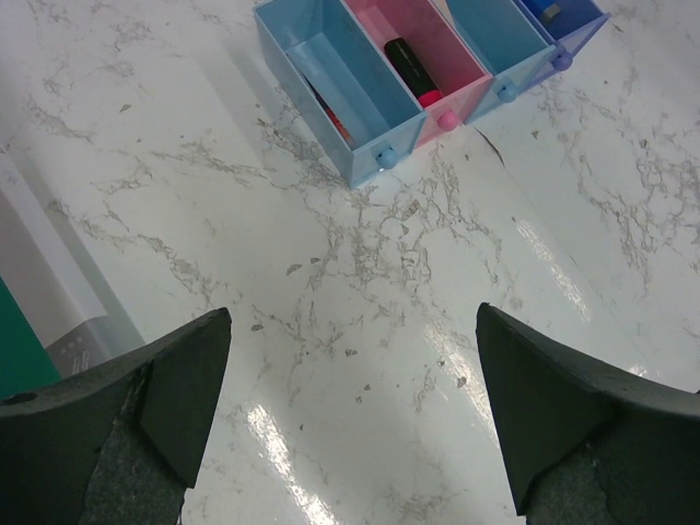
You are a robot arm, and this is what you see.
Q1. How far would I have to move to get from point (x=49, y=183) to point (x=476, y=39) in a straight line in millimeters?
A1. 453 mm

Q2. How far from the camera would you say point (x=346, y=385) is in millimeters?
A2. 376 mm

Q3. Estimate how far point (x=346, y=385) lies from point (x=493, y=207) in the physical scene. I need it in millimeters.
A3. 228 mm

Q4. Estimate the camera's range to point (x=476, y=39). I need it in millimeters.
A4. 468 mm

